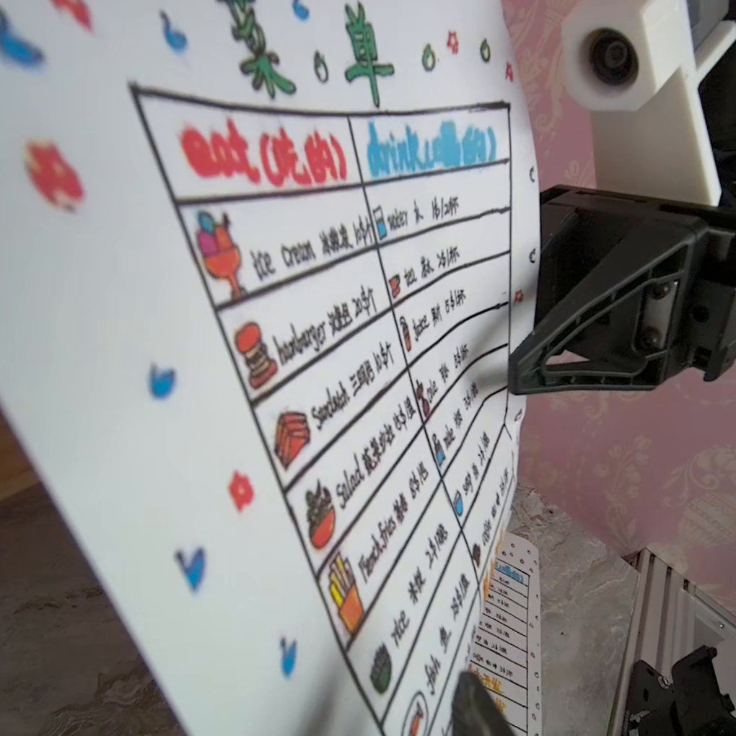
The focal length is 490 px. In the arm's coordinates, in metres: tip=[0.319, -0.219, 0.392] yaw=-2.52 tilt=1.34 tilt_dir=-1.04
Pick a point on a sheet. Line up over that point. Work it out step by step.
Sheet: at (213, 201)
Where the gripper would land: (362, 705)
Error right in the picture ≈ -0.048 m
Error up in the picture ≈ 0.032 m
Picture right, in the arm's axes = (cos(yaw), sin(yaw)) = (cos(-2.52), sin(-2.52)) = (-0.813, -0.582)
Picture up, in the arm's axes = (-sin(yaw), cos(yaw)) = (0.582, -0.813)
Move = error right × picture right + error up × picture up = -0.048 × (-0.813, -0.582) + 0.032 × (0.582, -0.813) = (0.058, 0.002) m
Target = tip + move = (0.319, -0.219) + (0.058, 0.002) = (0.377, -0.217) m
Length of the move = √(0.058² + 0.002²) = 0.058 m
Lined up before the move (within 0.02 m)? 0.058 ≥ 0.02, so no
